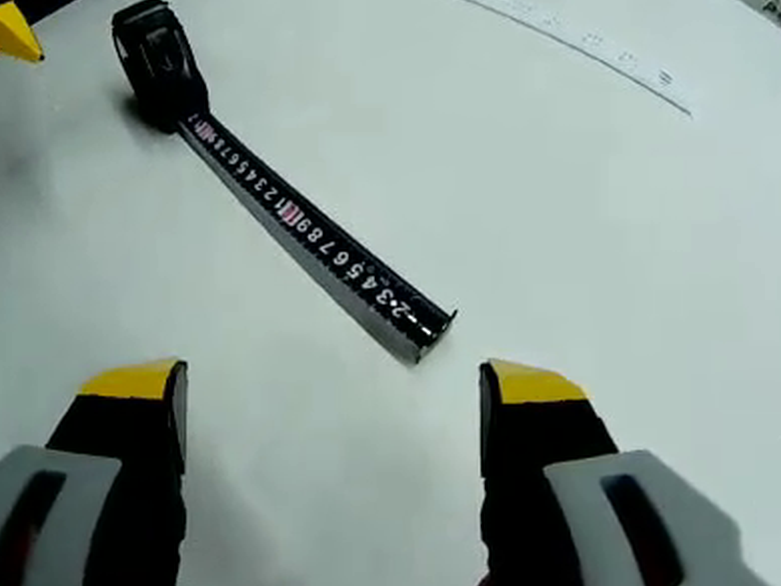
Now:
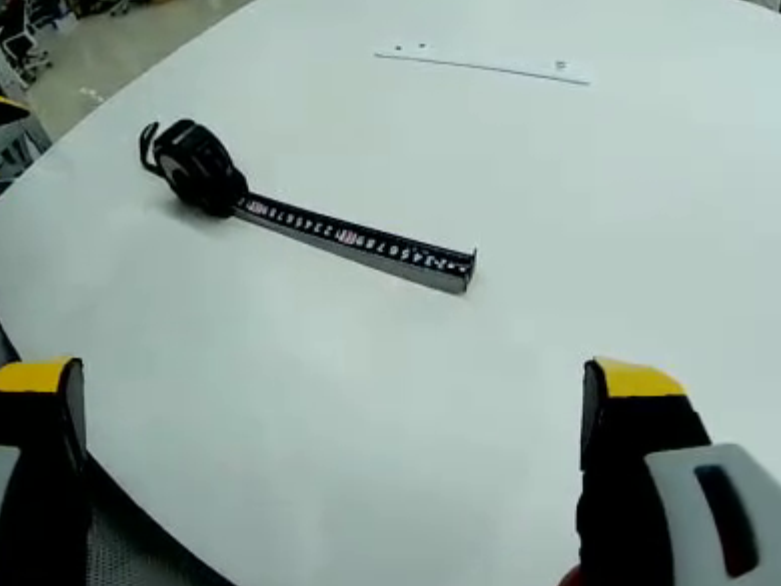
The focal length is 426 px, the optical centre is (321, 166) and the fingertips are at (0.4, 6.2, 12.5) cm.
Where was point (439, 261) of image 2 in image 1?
[398, 303]
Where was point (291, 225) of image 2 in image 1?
[232, 168]
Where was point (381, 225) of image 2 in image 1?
[340, 215]
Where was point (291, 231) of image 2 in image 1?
[229, 176]
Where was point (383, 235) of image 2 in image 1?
[336, 229]
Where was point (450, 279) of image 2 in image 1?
[402, 341]
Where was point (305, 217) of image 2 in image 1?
[251, 164]
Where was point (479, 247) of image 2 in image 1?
[460, 305]
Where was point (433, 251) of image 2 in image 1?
[396, 283]
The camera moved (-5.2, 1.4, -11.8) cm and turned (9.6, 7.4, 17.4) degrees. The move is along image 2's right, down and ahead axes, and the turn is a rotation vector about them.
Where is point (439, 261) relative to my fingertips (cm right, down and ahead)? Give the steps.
Same point in image 1: (398, 303)
Lens distortion: small
Corrected for the turn = (398, 303) rotated by (-9.6, -7.4, -17.4) degrees = (396, 359)
Disparity in y = 359 - 261 = 98 px
Pixels from centre = 359 - 166 = 193 px
Depth = (focal length · move down - pixels from centre · move ahead) / disparity = (426 · 1.4 - 193 · (-11.8)) / 98 = (596.4 - (-2277.4)) / 98 = 2873.8 / 98 = 29.3 cm
Right of the camera ≈ 8.5 cm
Down from the camera ≈ 6.9 cm
From the fingertips = (right, down, depth) - fingertips = (8.5, 6.9, 29.3) - (0.4, 6.2, 12.5) = (8.1, 0.7, 16.8) cm
Is that point where the fingertips would close? no
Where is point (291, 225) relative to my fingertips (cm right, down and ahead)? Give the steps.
Same point in image 1: (232, 168)
Lens distortion: small
Corrected for the turn = (232, 168) rotated by (-9.6, -7.4, -17.4) degrees = (187, 277)
Disparity in x = 187 - 291 = -104 px
Pixels from centre = 187 - 321 = -134 px
Depth = (focal length · move right - pixels from centre · move ahead) / disparity = (426 · (-5.2) - (-134) · (-11.8)) / (-104) = (-2215.2 - 1581.2) / (-104) = -3796.4 / (-104) = 36.5 cm
Right of the camera = (x - centre x) · depth / focal length = (291 - 321) · 36.5 / 426 = -2.6 cm
Down from the camera = (y - centre y) · depth / focal length = (225 - 166) · 36.5 / 426 = 5.1 cm
From the fingertips = (right, down, depth) - fingertips = (-2.6, 5.1, 36.5) - (0.4, 6.2, 12.5) = (-3.0, -1.1, 24.0) cm
Is that point where the fingertips would close? no
